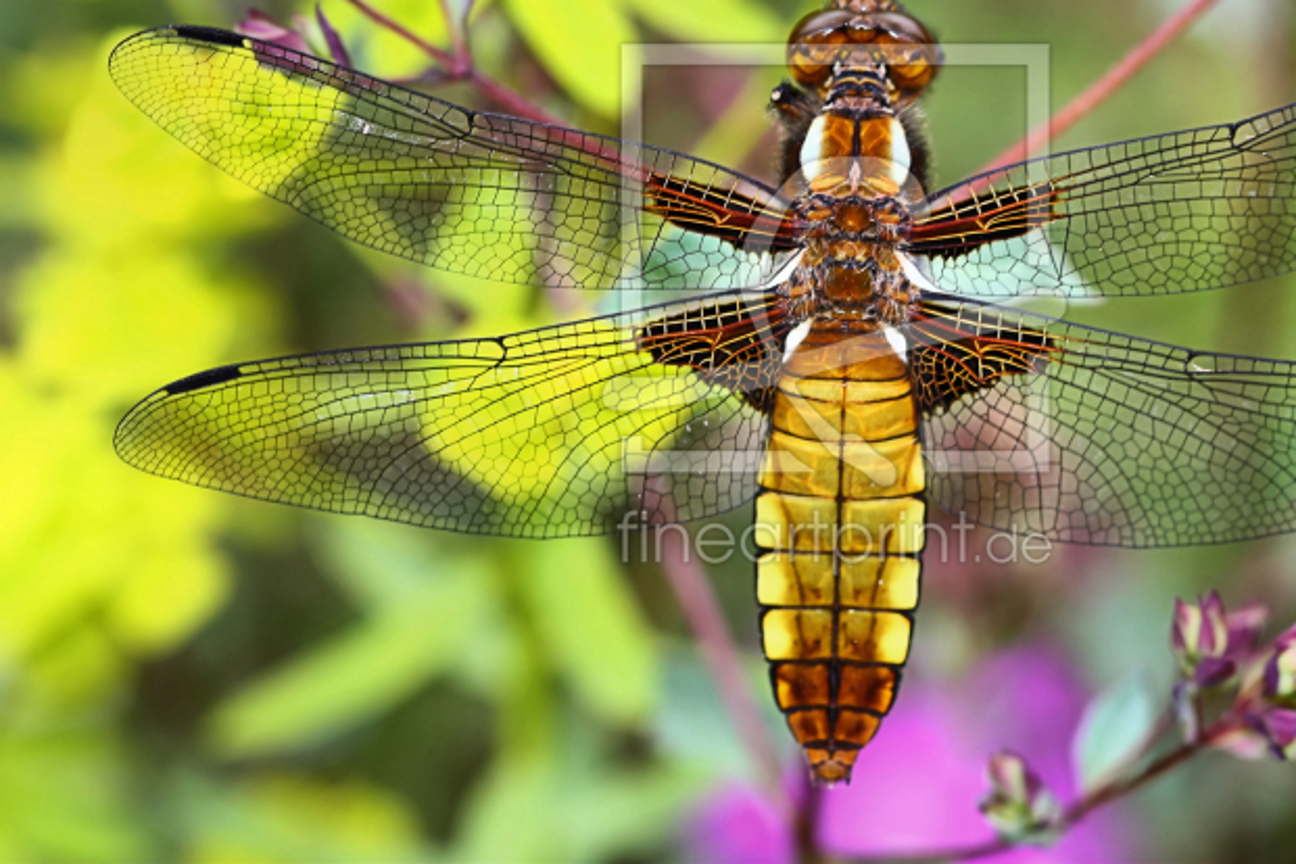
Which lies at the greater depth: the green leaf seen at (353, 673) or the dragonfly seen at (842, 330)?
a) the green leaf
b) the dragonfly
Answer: a
